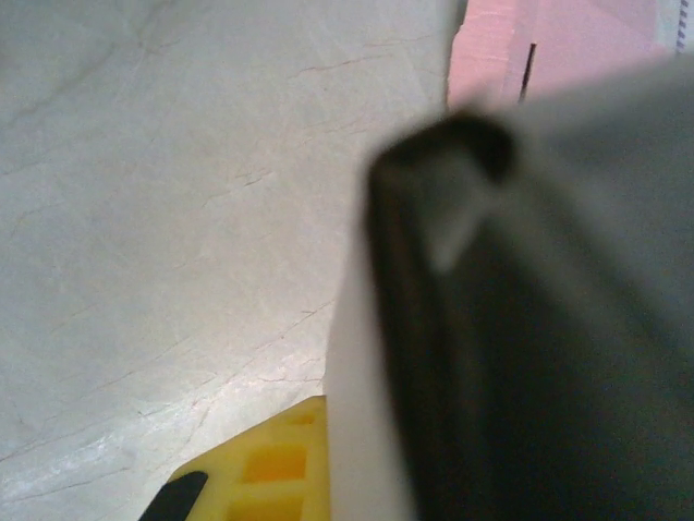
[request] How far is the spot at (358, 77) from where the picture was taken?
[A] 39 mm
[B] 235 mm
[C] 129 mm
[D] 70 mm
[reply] B
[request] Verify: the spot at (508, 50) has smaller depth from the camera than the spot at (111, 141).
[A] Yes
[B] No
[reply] B
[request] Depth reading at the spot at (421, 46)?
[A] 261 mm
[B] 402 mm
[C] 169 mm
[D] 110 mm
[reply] A
